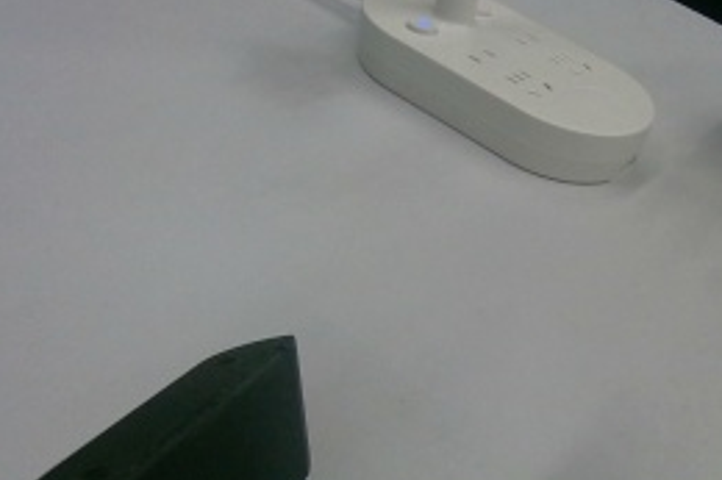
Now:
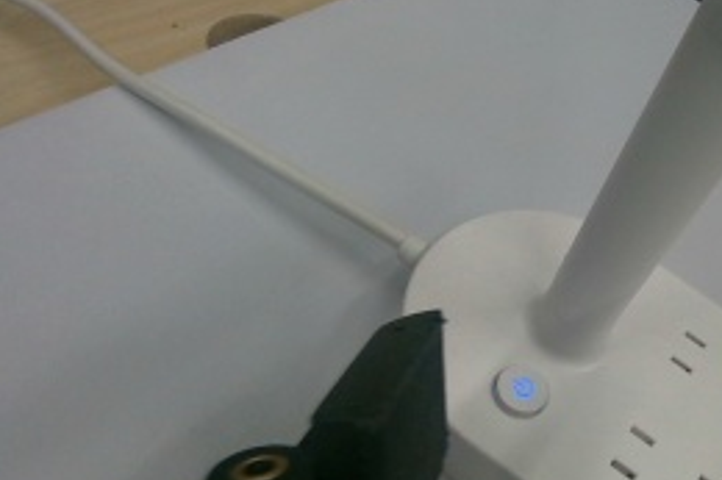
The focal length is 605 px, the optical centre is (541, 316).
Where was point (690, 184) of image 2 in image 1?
out of view
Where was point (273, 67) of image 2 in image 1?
out of view
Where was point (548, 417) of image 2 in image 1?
[435, 37]
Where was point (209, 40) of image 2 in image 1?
out of view
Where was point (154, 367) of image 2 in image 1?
[226, 27]
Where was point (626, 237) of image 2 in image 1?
out of view
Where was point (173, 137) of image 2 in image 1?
out of view
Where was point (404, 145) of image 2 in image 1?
out of view
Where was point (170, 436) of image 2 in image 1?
[233, 48]
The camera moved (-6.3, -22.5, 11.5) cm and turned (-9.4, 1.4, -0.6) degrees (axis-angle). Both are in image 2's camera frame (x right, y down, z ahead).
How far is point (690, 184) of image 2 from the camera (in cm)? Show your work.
Same point in image 1: out of view, so can't triangulate
Estimated depth ≈ 12.6 cm
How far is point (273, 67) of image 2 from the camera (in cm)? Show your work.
Same point in image 1: out of view, so can't triangulate
Estimated depth ≈ 25.7 cm
